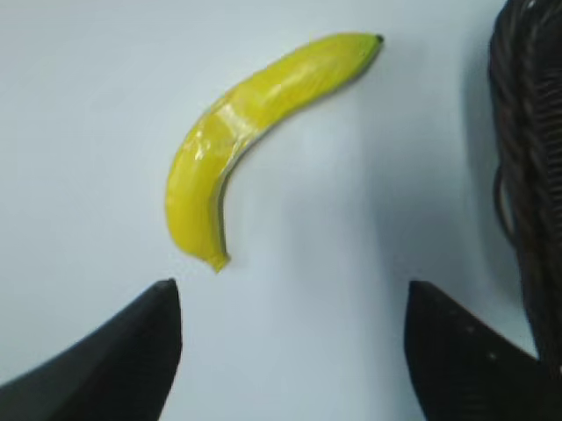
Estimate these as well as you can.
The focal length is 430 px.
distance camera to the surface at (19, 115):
30.4cm.
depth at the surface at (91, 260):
31.1cm.
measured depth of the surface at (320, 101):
28.0cm.
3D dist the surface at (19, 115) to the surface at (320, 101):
20.9cm.
